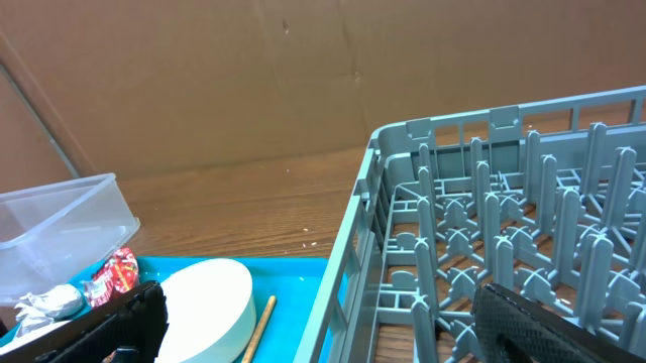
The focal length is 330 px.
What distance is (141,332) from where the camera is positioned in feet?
0.271

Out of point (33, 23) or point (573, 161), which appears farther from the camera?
point (33, 23)

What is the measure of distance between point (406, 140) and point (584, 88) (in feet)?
1.062

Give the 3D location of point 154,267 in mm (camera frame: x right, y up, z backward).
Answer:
(-224, -119, -441)

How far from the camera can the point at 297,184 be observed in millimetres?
572

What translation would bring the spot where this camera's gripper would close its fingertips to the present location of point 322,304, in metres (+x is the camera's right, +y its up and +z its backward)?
(0.002, -0.037, -0.095)

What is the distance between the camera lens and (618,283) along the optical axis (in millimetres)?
229

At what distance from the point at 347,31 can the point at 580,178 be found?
15.42 inches

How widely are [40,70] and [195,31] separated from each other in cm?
46.4

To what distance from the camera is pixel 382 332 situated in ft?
0.901

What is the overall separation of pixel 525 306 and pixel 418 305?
0.113 metres

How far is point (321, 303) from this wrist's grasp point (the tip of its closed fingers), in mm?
103

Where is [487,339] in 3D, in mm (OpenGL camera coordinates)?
(45, -43, -88)

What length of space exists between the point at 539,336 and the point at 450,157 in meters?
0.373

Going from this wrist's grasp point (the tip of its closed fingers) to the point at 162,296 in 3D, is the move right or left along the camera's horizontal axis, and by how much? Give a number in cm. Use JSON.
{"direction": "left", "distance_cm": 4.5}

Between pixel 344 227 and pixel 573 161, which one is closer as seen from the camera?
pixel 344 227

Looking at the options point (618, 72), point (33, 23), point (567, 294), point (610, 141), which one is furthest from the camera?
point (33, 23)

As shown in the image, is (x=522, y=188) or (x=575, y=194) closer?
(x=575, y=194)

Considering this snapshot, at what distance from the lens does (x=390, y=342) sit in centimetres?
26.6

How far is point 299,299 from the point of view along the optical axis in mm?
331

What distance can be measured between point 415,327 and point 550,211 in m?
0.205

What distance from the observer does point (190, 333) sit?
0.273 metres

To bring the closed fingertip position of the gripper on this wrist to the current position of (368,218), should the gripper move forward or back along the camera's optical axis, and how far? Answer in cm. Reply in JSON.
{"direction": "forward", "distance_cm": 20.8}

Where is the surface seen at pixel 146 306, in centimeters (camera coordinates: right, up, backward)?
(-4.5, -3.3, -8.4)

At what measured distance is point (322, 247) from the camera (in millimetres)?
401

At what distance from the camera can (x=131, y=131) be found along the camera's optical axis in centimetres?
79.2

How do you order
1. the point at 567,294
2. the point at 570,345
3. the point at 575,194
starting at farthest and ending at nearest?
the point at 567,294 > the point at 575,194 > the point at 570,345
